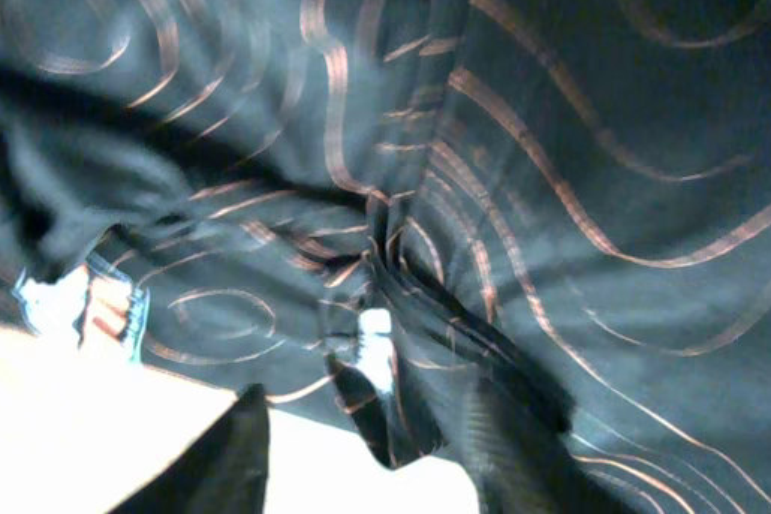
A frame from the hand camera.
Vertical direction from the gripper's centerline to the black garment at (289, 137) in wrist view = Up.
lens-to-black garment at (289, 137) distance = 14.0 cm.
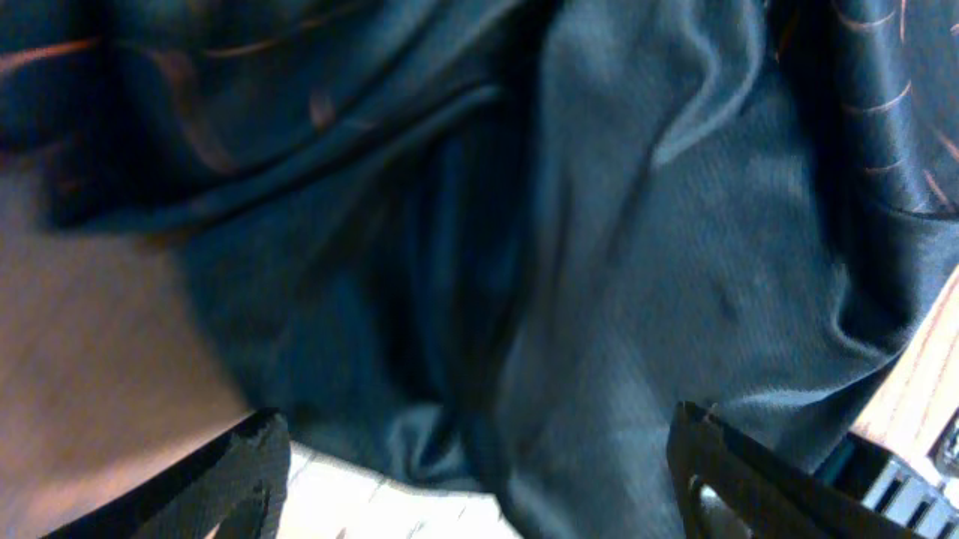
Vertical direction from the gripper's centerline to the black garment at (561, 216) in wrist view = Up.
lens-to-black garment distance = 11.7 cm.
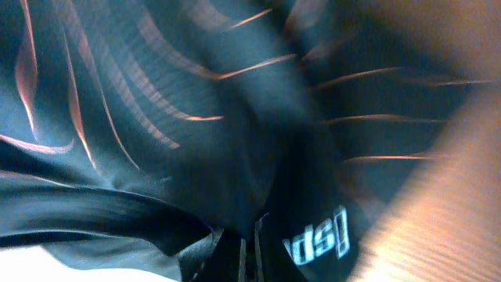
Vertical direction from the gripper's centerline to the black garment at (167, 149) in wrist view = Up.
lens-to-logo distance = 14.4 cm.
